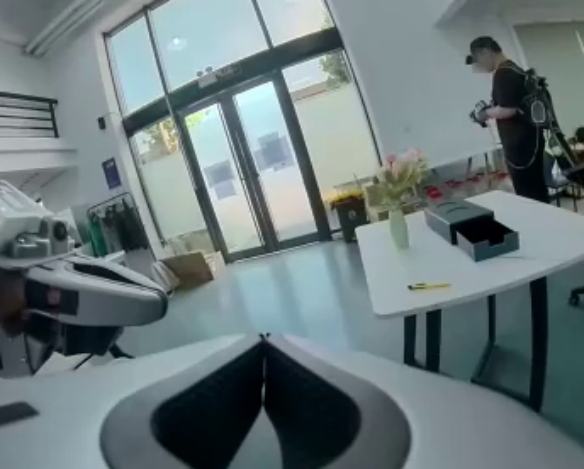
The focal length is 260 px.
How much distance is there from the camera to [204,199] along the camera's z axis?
364.9 centimetres

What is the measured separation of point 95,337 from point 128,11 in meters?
5.128

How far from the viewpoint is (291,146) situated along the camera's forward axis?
3.410 metres

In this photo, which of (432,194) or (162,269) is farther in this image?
(162,269)

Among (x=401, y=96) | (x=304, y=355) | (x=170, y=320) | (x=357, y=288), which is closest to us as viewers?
(x=304, y=355)

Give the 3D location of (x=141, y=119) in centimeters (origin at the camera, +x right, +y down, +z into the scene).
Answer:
(-235.5, -178.2, 336.9)

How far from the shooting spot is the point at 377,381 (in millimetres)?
71

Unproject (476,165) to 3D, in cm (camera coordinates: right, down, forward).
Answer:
(227.4, -79.0, 273.5)

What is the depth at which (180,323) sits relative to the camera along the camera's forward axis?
7.982 ft

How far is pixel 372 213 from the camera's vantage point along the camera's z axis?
9.172ft

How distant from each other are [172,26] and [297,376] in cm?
470.2

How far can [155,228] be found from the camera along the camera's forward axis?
3.751 m

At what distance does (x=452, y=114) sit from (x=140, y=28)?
4.901 meters

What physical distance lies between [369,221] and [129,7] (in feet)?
16.318

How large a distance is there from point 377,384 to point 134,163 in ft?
14.571

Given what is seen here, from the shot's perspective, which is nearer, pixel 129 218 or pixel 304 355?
pixel 304 355

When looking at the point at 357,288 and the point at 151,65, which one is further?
the point at 151,65

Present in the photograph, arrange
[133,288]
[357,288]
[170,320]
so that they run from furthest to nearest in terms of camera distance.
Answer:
[170,320] > [357,288] > [133,288]

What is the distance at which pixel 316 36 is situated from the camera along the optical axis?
289.5cm

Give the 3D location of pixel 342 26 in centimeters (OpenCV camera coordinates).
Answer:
(69.9, -263.4, 265.3)

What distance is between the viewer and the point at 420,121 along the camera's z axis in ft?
9.401

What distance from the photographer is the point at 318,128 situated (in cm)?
331.2

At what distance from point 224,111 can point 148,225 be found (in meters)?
2.095
